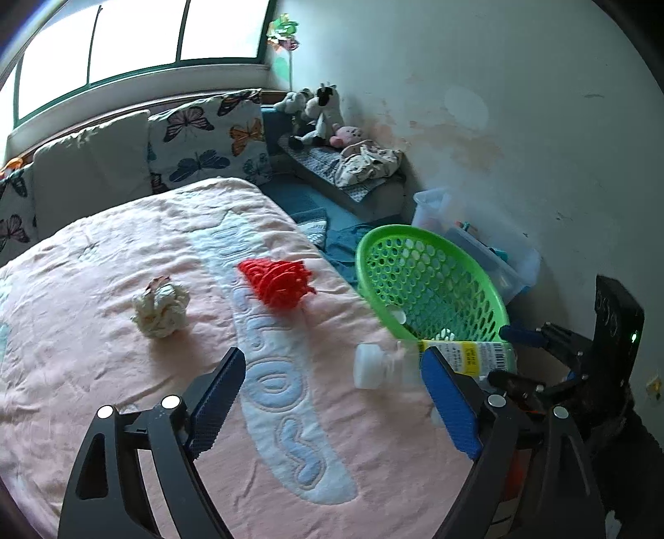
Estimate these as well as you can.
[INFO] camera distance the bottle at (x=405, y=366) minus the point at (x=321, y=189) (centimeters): -89.5
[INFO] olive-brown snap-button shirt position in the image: not in this picture
